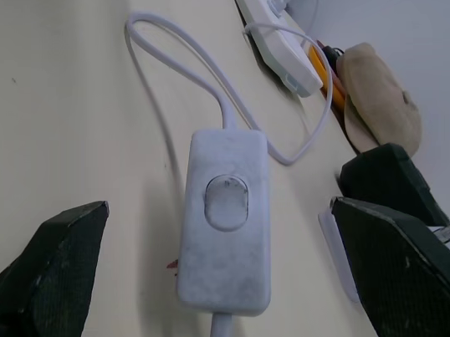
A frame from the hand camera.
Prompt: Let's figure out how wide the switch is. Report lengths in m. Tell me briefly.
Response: The real-world width of the switch is close to 0.013 m.

